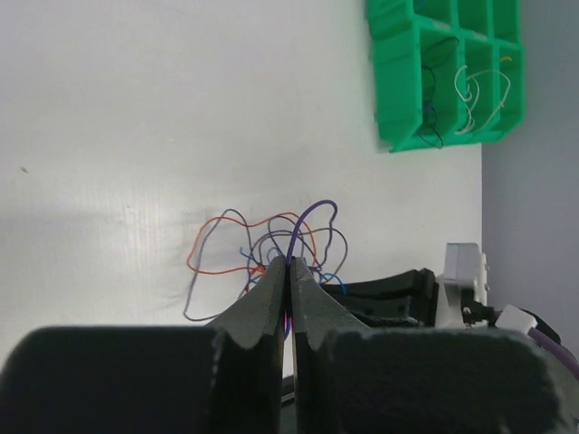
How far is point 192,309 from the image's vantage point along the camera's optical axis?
394mm

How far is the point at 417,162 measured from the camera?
24.83 inches

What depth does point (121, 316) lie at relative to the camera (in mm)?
351

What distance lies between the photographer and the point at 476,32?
627mm

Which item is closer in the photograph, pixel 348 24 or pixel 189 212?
pixel 189 212

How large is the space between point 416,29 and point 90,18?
399 millimetres

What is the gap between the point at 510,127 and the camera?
718 millimetres

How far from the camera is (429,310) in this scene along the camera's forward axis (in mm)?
307

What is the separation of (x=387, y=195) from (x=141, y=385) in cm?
58.6

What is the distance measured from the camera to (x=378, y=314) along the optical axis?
0.32 meters

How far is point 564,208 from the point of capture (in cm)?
70.3

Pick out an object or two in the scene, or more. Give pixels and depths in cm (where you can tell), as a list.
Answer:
- purple wire (299, 220)
- bin (398, 100): 52.4 cm

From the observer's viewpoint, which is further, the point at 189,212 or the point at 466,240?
the point at 466,240

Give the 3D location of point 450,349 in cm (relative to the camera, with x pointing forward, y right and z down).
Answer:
(3.1, 1.4, 1.1)

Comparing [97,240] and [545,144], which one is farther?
[545,144]

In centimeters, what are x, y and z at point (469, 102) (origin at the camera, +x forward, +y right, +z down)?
(65.0, 33.0, -22.2)

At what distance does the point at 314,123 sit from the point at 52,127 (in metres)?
0.30

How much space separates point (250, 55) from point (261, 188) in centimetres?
16.0
